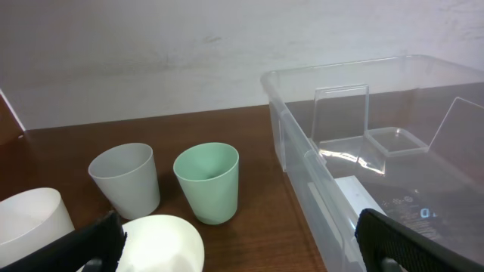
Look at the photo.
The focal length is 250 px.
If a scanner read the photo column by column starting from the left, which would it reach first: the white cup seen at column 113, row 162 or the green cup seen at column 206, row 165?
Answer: The white cup.
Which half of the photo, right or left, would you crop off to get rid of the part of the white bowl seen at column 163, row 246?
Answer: Left.
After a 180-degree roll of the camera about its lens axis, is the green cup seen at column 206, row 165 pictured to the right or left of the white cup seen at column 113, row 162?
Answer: Left.
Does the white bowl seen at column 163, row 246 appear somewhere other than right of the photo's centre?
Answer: Yes.
